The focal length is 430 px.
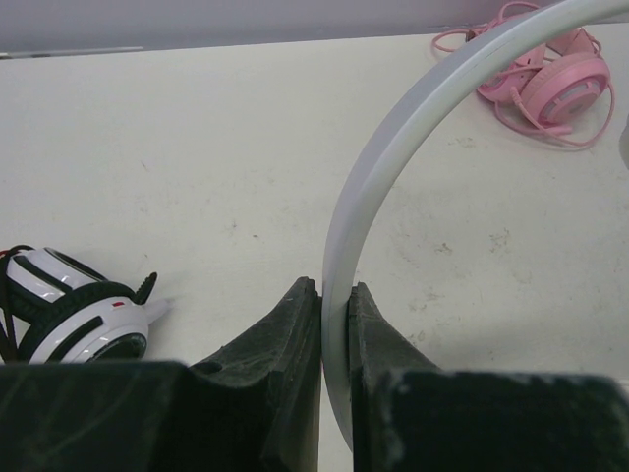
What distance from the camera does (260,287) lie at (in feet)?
1.477

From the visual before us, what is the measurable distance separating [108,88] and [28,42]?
0.424 feet

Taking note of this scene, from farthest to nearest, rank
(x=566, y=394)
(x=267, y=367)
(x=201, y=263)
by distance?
(x=201, y=263) → (x=267, y=367) → (x=566, y=394)

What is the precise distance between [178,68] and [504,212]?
0.463 meters

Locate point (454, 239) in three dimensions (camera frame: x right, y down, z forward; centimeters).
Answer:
(16.2, 0.4, 47.9)

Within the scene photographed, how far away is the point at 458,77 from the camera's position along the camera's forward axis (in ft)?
0.327

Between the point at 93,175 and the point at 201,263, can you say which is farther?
the point at 93,175

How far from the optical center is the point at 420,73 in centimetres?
59.3

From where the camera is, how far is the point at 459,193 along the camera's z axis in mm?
506

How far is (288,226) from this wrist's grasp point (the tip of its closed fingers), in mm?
336

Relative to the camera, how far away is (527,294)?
1.473ft

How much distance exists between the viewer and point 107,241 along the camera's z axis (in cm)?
47.0

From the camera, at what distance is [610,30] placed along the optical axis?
2.142 feet

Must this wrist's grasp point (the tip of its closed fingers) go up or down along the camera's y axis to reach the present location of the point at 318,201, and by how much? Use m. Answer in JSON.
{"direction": "up", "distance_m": 0.059}

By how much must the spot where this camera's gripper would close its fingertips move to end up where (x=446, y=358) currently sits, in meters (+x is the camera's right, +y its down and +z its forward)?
(0.127, 0.105, 0.269)

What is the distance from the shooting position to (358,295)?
0.121 metres

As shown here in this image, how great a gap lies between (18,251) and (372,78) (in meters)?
0.455

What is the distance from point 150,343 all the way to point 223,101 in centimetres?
31.2

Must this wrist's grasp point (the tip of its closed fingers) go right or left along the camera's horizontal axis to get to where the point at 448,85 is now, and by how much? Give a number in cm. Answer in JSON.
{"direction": "right", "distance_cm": 2.5}

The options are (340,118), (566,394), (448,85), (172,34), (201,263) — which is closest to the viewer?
(566,394)

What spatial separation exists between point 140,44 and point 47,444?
2.210 ft

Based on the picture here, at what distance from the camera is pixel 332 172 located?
1.692ft

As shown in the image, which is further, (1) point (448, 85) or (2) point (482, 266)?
(2) point (482, 266)

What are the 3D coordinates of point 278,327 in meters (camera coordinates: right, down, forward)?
(-0.008, 0.021, 0.098)

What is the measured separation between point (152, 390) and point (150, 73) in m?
0.624

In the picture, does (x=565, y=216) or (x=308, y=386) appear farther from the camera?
(x=565, y=216)

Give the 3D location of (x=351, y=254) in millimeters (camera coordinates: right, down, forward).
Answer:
(10, 5, 115)
